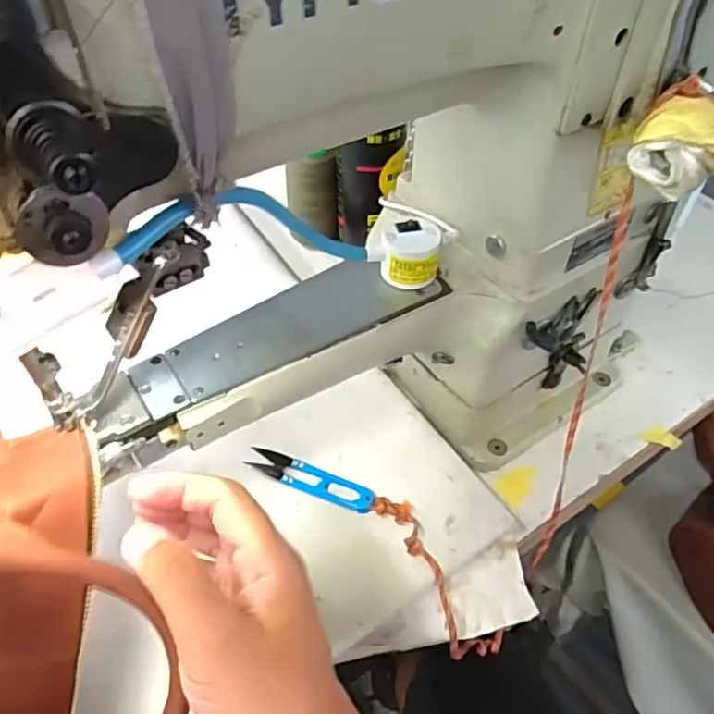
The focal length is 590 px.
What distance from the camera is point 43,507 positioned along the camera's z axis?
10.42 inches

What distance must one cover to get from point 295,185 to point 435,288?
0.899 ft

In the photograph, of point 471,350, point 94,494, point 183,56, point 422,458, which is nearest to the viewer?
point 183,56

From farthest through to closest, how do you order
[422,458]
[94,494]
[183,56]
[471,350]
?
1. [422,458]
2. [471,350]
3. [94,494]
4. [183,56]

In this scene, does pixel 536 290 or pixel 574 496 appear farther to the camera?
pixel 574 496

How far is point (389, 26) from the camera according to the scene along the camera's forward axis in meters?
0.22

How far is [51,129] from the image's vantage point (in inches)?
6.53

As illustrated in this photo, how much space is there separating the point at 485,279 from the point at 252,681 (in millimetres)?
260

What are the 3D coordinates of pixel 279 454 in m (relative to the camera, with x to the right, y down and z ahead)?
(-0.059, 0.074, 0.448)

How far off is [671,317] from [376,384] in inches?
12.23

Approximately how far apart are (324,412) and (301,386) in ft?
0.42

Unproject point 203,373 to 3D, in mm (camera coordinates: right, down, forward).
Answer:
(-86, 9, 328)

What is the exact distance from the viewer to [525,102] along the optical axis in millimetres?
296

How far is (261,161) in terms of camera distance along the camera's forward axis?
0.24 meters

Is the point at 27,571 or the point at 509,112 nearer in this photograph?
the point at 27,571

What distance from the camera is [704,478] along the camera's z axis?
2.229 ft

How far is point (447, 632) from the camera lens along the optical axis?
0.39 metres

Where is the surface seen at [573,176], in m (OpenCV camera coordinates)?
(0.120, -0.100, 0.325)

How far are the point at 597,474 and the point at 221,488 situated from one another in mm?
317

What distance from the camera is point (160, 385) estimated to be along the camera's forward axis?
322 mm

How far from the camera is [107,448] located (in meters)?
0.30

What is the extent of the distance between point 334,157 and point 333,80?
35.0 centimetres

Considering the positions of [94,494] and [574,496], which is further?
[574,496]
